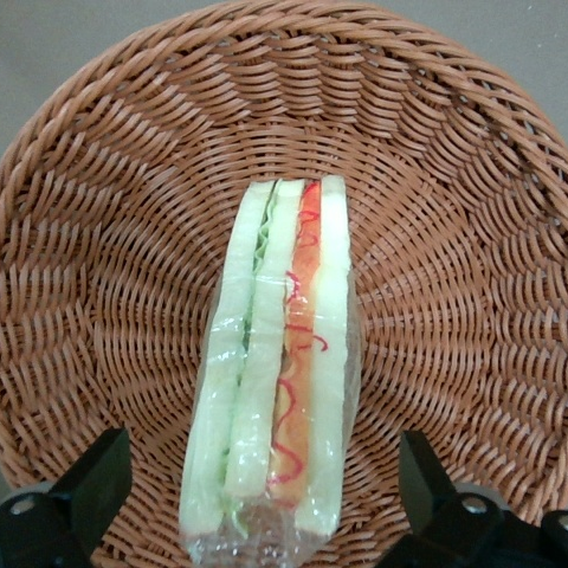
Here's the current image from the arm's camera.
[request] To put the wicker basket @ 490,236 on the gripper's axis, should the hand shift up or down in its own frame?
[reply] up
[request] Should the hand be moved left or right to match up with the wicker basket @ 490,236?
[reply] right
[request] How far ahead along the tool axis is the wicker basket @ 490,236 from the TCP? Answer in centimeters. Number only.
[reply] 7.5
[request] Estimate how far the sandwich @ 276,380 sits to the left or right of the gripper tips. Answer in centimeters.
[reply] right: 0.3
